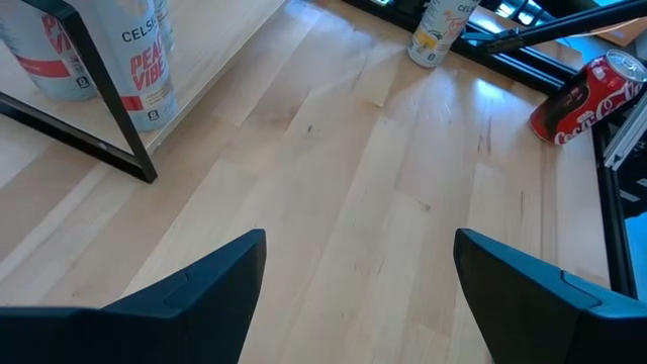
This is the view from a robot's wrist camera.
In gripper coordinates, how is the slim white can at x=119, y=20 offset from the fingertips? Left by 5.4 inches, up by 3.3 inches, forward by 4.9 inches
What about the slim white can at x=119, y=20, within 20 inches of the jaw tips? Yes
